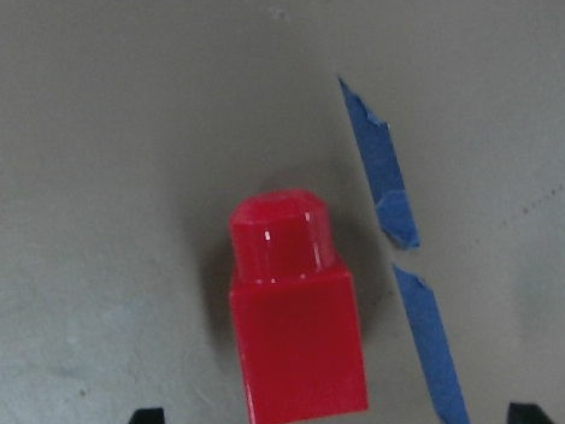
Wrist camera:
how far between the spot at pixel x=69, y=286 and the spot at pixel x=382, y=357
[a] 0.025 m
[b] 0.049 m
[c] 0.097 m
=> c
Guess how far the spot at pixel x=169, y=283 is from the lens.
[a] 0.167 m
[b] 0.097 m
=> a
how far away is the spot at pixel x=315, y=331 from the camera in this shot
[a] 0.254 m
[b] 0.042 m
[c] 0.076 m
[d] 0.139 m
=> d
